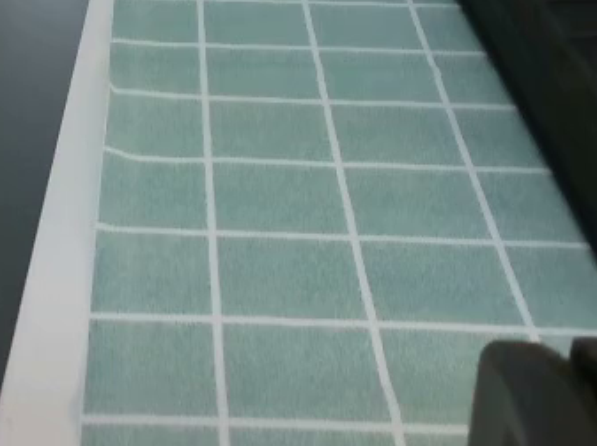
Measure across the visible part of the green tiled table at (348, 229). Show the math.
Physical span ~ 17.6 cm
Edges: (100, 212), (587, 246)
Span in the image = sqrt((587 - 100)**2 + (246 - 212)**2) = 488 px
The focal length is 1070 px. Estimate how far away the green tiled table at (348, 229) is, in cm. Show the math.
Depth = focal length * physical span / span in the image = 1070 * 17.6 / 488 = 38.6 cm
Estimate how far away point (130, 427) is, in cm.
32.3
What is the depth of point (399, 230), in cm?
39.4
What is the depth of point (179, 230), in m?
0.395
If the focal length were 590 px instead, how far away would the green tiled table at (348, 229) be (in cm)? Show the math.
Depth = focal length * physical span / span in the image = 590 * 17.6 / 488 = 21.3 cm
